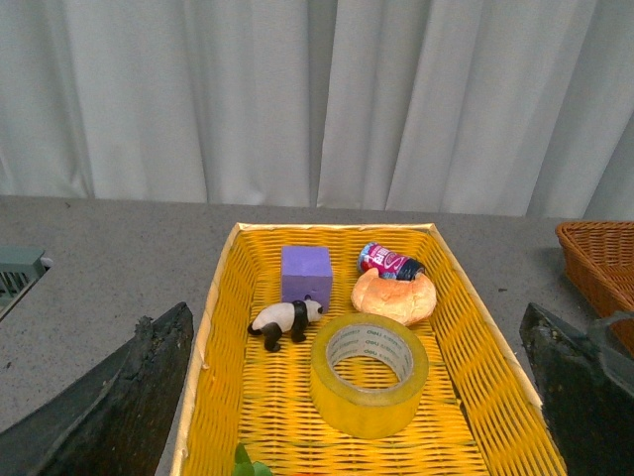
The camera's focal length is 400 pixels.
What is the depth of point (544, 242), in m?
0.666
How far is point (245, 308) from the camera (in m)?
0.483
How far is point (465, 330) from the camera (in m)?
0.424
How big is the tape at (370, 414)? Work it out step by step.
Actual span ~ 11.8 cm
Opposite edges: (347, 433), (383, 317)
Span in the image = sqrt((383 - 347)**2 + (433 - 317)**2) = 121 px
